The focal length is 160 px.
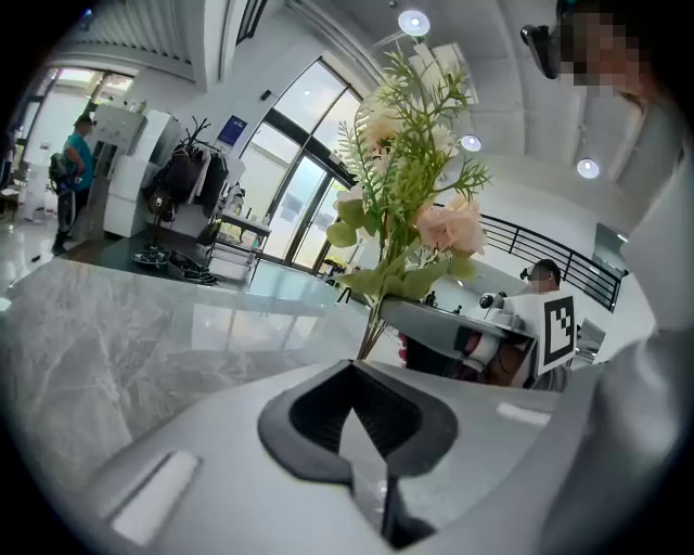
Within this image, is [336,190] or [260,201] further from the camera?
[336,190]

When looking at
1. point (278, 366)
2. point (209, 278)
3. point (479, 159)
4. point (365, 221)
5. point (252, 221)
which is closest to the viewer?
point (365, 221)

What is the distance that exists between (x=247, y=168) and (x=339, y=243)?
3.383 m

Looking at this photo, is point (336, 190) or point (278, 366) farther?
point (336, 190)

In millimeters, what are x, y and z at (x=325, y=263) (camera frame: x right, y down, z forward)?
(-589, -402, 4071)

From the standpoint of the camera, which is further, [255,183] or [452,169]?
[452,169]

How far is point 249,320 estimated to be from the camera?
38.1 centimetres

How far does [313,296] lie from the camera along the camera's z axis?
2.848 m

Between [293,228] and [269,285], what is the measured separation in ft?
5.034

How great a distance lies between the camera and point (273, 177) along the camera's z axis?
8.629 ft

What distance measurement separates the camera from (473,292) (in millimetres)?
4237

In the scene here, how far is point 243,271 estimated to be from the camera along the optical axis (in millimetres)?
2329

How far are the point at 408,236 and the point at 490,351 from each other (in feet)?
0.394

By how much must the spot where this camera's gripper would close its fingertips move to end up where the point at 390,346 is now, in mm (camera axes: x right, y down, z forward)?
(165, 223, 534)

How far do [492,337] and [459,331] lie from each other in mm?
32

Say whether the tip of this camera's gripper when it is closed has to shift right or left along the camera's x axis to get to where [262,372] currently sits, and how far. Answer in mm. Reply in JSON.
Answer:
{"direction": "left", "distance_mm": 171}

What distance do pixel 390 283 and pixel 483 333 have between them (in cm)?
8.6

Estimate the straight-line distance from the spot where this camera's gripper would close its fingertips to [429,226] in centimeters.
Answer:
12.1

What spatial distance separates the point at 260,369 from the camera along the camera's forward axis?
26.8cm

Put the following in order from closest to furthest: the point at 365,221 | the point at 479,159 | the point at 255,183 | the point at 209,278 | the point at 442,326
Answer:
the point at 442,326, the point at 365,221, the point at 209,278, the point at 255,183, the point at 479,159

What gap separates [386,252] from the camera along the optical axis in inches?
5.56

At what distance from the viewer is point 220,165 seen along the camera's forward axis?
1.663 m

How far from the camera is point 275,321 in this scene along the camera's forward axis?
1.433ft

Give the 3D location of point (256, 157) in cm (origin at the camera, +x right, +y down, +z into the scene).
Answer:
(-164.6, -217.4, 228.2)

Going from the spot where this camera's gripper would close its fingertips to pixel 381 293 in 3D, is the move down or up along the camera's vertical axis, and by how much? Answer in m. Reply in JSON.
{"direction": "up", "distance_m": 0.042}

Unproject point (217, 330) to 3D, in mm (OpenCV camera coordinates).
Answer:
(-284, 108, 290)

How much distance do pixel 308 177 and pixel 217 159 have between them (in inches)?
70.26
